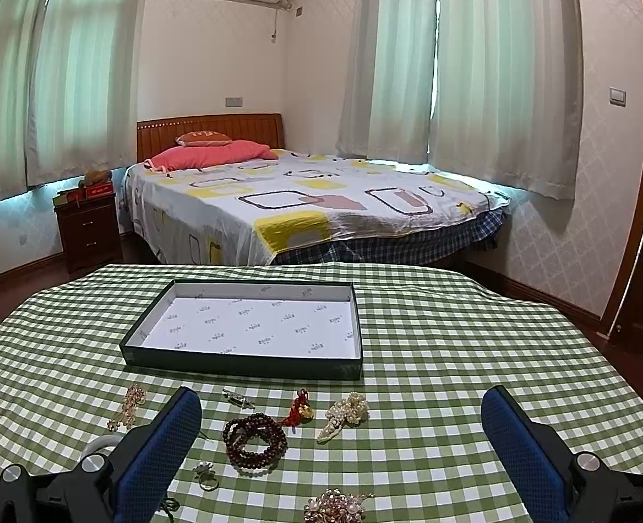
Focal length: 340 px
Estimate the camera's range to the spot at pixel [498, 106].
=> 145.0cm
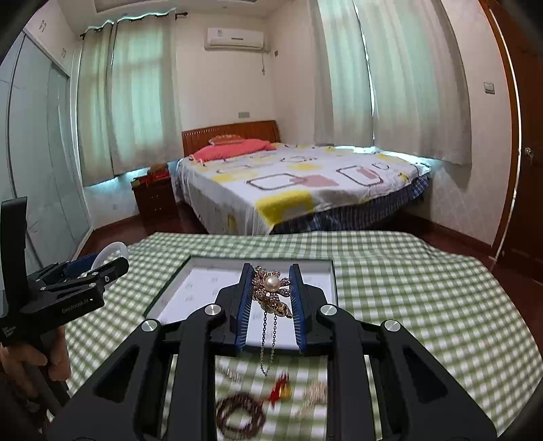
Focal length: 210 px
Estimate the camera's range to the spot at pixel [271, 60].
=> 245.8cm
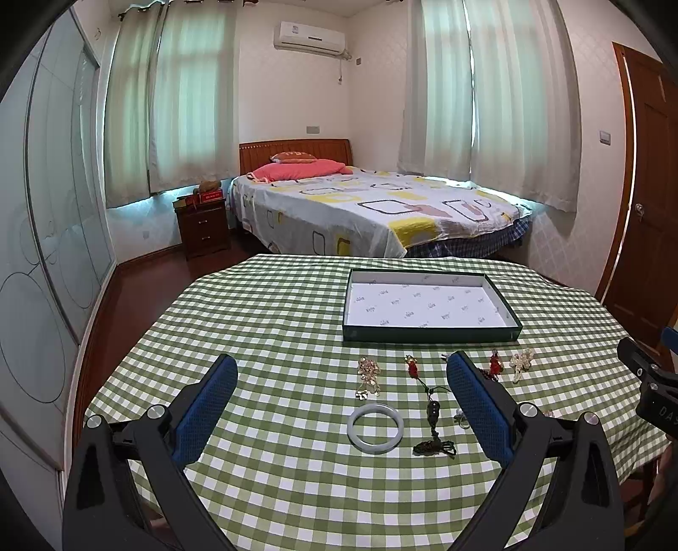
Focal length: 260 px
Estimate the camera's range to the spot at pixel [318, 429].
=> 28.2cm
